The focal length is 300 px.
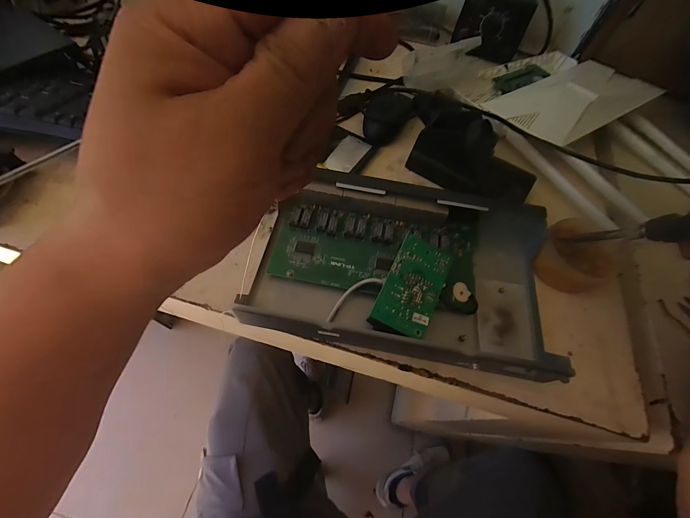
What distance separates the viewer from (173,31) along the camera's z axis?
8.0cm

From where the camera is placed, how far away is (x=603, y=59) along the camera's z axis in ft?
1.483

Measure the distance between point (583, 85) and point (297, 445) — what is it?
0.698 metres

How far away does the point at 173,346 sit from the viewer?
3.128 feet

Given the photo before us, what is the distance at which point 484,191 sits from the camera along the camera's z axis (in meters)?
0.373

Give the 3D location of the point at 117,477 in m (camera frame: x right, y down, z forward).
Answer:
(-0.624, 0.600, 0.813)

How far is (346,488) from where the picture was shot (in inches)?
34.66

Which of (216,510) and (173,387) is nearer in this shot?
(216,510)

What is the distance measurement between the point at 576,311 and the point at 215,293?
0.374m

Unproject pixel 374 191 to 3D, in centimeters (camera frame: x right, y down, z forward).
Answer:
(3.2, -7.5, 32.7)

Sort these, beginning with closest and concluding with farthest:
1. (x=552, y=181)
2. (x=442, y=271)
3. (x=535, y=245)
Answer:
(x=442, y=271), (x=535, y=245), (x=552, y=181)

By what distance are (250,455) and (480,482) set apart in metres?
0.404

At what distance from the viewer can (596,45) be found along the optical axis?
458 millimetres

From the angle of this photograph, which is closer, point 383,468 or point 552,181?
point 552,181

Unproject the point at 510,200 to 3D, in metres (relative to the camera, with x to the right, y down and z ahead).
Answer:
(0.198, -0.069, 0.353)

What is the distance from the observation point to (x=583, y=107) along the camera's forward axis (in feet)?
1.273

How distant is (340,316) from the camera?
0.293m

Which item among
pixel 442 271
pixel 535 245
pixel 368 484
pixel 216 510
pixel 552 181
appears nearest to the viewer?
pixel 442 271

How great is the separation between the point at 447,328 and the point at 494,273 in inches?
3.52

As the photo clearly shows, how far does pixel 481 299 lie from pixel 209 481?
0.471 meters

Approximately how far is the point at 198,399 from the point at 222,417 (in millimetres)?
550

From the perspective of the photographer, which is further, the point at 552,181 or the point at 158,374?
the point at 158,374

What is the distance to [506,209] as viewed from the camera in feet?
1.138
